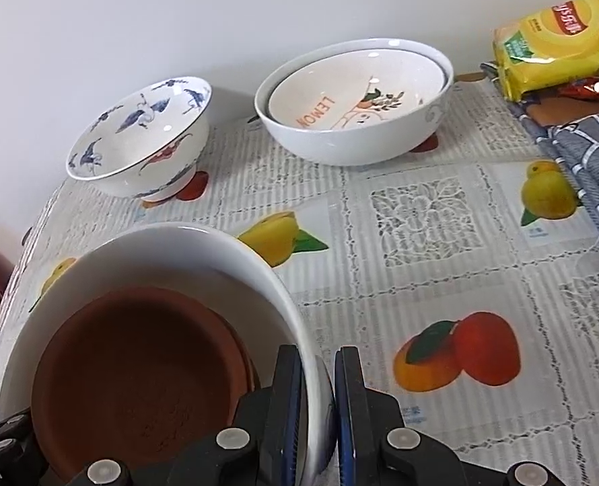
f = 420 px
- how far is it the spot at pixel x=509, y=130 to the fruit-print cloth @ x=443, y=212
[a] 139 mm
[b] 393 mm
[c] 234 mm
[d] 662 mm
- a
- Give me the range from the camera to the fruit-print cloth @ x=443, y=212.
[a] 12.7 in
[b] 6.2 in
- a
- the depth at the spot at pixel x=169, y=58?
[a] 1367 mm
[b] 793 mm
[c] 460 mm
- c
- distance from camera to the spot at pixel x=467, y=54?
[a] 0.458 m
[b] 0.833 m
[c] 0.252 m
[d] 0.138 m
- a
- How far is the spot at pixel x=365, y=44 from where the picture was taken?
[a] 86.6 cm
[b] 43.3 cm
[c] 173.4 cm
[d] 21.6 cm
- b
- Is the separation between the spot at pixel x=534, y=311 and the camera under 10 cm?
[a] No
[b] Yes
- a
